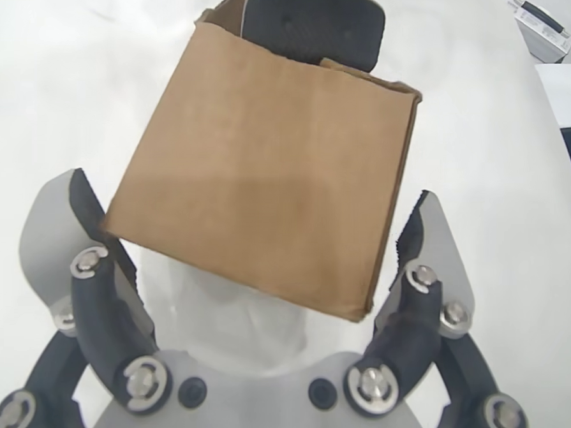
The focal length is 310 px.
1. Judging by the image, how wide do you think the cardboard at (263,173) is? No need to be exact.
Probably around 86 mm.
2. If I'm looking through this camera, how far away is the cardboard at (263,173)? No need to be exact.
100 mm, roughly.
